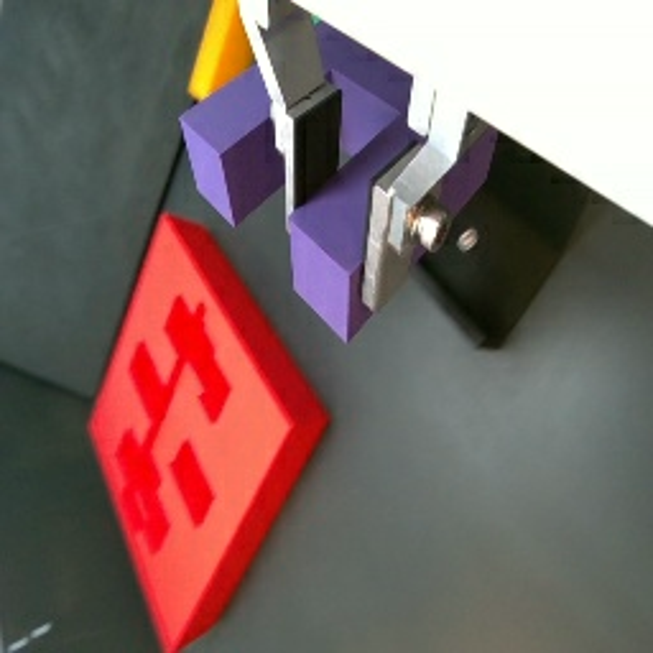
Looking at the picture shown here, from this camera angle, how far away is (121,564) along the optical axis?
476 mm

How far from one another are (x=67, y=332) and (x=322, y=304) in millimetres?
523

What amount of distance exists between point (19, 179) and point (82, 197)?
0.073 m

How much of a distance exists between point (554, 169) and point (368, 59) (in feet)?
0.366

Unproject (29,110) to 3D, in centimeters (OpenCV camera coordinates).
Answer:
(-33.4, -18.9, 45.6)

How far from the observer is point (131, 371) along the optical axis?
0.439m

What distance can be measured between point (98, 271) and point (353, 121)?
0.444m

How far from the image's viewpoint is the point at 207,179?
19.4 centimetres

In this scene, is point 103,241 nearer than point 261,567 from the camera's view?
No

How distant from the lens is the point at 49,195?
488 millimetres

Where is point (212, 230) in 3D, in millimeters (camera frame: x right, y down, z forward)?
(-118, -83, 446)

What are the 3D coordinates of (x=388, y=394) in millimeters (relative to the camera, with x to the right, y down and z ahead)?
(54, 38, 310)

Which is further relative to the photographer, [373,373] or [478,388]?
[373,373]

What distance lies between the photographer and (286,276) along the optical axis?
1.238ft

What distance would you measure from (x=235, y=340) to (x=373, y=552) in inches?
6.67

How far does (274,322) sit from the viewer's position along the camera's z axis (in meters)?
0.385

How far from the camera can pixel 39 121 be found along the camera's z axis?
1.510 feet

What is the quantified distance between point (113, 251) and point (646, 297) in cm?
54.2

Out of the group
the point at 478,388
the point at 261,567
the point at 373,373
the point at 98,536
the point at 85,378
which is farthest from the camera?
the point at 85,378

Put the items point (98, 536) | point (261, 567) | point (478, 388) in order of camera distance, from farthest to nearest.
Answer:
point (98, 536) > point (261, 567) > point (478, 388)

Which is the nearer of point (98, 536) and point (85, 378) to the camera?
point (98, 536)

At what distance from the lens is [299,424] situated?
12.06 inches

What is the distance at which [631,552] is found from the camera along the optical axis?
0.219 m
